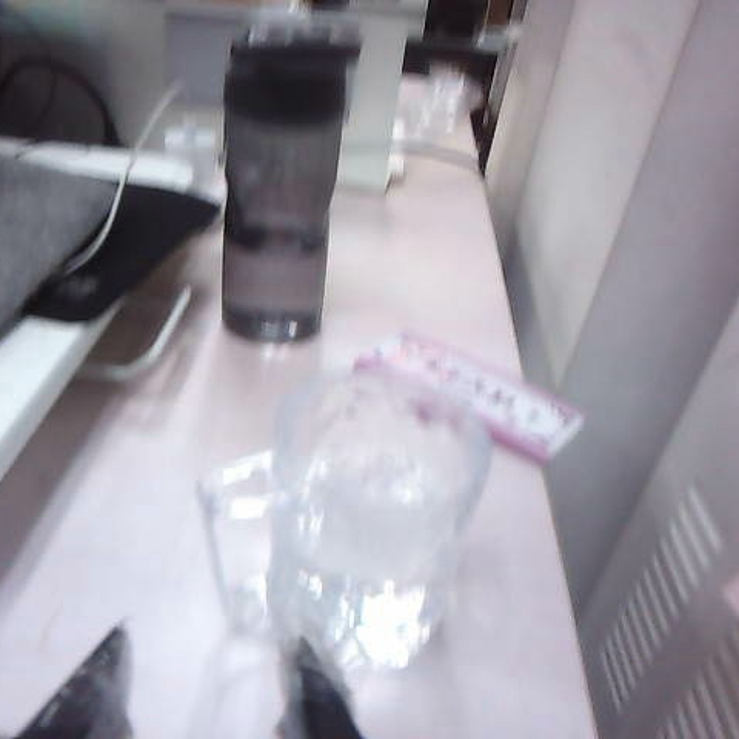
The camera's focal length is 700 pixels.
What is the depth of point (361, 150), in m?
0.71
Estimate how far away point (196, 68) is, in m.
0.66
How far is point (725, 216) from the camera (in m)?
0.39
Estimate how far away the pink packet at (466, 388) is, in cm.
43.4
